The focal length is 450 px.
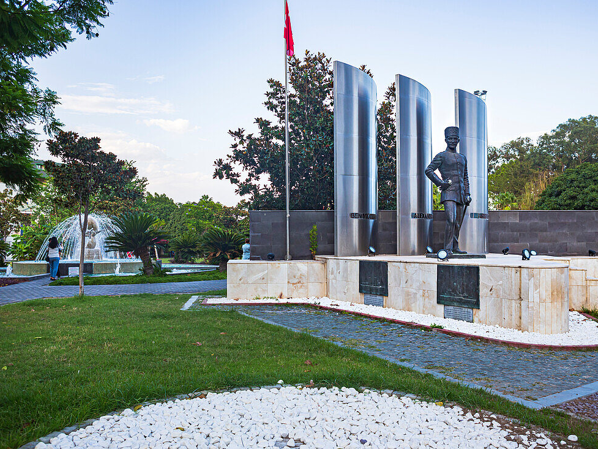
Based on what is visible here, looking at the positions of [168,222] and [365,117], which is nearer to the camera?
[365,117]

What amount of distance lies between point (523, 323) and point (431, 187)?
7731mm

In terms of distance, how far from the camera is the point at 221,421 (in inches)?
148

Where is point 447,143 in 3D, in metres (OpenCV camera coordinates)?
(3.82, -2.08, 11.44)

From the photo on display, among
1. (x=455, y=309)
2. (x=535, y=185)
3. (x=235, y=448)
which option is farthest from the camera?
(x=535, y=185)

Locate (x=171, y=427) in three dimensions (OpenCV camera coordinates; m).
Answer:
(-1.03, 1.64, 3.65)

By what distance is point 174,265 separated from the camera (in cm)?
3049

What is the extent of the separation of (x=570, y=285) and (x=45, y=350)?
35.2 ft

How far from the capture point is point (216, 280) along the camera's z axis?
1904cm

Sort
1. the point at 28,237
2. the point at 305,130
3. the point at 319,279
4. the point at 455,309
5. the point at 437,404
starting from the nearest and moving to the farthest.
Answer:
the point at 437,404
the point at 455,309
the point at 319,279
the point at 305,130
the point at 28,237

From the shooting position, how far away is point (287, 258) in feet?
45.1

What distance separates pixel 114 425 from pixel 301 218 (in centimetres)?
1090

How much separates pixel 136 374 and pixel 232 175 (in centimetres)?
1648

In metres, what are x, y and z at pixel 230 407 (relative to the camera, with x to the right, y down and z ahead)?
(-0.62, 1.65, 4.07)

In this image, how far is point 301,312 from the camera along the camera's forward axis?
10760 millimetres

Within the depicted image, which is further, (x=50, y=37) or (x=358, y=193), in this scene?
(x=358, y=193)

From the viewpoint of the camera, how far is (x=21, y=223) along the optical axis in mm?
36199

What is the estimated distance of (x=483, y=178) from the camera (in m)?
15.7

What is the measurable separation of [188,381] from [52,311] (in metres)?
7.02

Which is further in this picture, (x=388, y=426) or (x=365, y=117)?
(x=365, y=117)

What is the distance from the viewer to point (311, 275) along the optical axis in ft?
42.7

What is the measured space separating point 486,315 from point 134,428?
671 centimetres

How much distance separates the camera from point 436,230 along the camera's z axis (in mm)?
15801
